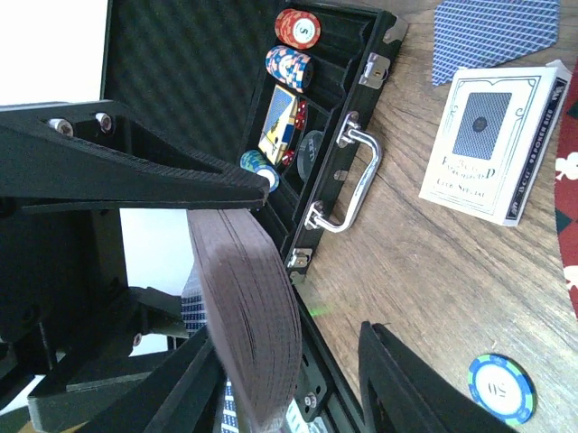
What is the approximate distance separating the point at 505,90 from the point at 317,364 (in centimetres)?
30.1

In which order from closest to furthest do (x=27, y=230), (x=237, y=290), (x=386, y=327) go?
(x=237, y=290) < (x=27, y=230) < (x=386, y=327)

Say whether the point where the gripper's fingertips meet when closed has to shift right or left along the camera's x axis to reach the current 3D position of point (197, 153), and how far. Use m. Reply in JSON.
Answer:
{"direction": "left", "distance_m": 0.034}

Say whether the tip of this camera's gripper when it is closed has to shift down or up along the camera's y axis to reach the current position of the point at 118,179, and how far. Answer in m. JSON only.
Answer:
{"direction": "up", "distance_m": 0.045}

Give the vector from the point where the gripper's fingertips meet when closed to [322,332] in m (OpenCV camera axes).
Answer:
(0.038, 0.093, 0.292)

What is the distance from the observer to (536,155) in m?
0.200

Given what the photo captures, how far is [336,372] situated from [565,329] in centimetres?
21.9

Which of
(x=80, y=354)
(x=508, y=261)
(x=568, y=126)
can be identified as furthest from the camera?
(x=508, y=261)

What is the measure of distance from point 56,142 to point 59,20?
1.538ft

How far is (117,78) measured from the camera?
469 millimetres

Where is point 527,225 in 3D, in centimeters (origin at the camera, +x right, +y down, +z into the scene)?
(14.4, 0.5, 20.9)

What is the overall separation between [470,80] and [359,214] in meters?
0.154

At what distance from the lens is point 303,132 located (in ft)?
1.375

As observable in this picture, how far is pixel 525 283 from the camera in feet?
0.682

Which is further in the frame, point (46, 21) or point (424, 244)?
point (46, 21)

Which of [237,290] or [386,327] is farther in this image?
[386,327]

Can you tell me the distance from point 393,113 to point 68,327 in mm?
286

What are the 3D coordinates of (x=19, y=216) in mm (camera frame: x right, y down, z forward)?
(-82, 0, 106)

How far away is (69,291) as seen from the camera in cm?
13.9

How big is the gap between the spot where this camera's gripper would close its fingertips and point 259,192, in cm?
4.5

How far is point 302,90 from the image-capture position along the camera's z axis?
40.8 cm

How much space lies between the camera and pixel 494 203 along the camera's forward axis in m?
0.208

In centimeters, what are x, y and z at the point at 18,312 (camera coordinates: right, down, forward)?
(-8.6, 3.1, 11.2)

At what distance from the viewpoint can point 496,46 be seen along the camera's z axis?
0.761ft

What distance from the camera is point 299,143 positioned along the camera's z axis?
426 millimetres

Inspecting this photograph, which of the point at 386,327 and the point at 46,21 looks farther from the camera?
the point at 46,21

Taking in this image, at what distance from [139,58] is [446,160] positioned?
414 mm
